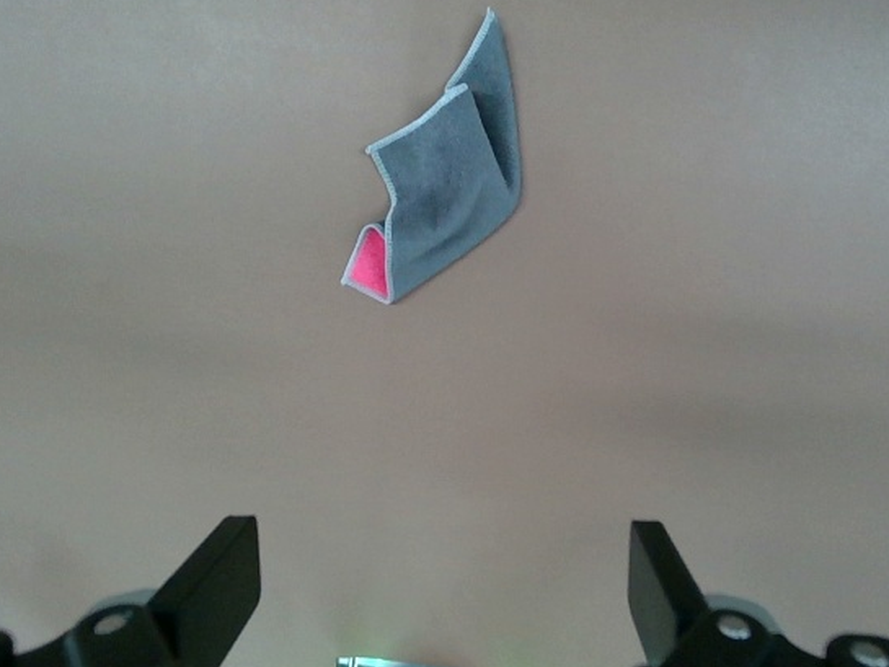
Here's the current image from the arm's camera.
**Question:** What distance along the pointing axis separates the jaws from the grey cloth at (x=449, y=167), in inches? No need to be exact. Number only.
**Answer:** 16

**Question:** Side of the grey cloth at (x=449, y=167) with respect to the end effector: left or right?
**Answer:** left

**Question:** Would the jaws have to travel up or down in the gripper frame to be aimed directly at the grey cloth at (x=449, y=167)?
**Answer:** up

